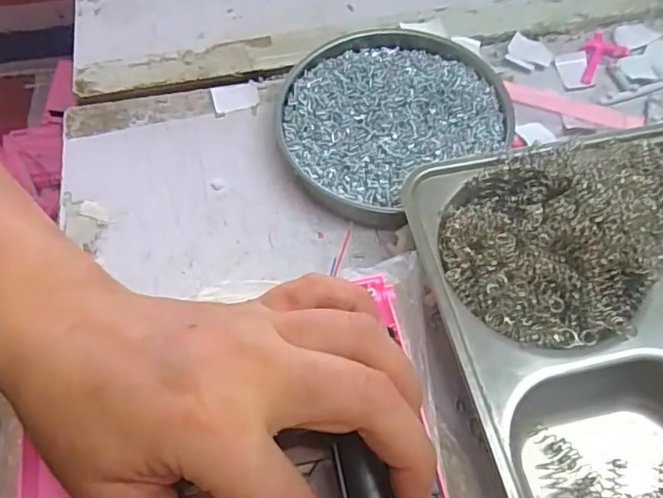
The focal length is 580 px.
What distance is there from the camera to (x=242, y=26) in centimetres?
40.0

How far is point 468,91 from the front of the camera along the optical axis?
0.348 meters

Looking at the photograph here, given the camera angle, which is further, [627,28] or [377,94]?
[627,28]

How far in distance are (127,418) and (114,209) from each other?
7.43 inches

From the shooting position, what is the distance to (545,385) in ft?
0.874

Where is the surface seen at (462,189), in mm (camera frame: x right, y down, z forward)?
(66, -30, 292)

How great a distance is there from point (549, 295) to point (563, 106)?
0.524ft

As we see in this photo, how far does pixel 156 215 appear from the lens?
334mm

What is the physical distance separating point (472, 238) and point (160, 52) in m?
0.249

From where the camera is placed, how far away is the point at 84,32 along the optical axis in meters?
0.401

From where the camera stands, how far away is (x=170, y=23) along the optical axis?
40.6 cm

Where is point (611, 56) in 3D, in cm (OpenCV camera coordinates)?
(18.5, -12.7, 38.1)

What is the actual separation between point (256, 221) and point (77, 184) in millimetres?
111

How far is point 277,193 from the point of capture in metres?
0.339

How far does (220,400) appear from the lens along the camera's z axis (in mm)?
171

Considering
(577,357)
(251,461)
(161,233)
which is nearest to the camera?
(251,461)

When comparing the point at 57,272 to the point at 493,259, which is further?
the point at 493,259

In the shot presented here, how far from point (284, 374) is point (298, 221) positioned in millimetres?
161

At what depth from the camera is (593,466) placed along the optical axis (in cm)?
25.8

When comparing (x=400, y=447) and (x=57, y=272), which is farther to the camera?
(x=57, y=272)

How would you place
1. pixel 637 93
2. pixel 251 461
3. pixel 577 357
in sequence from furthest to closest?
pixel 637 93 > pixel 577 357 > pixel 251 461

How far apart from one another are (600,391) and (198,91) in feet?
0.961

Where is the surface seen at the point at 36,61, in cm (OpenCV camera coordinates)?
(-64.3, -40.9, 124.7)
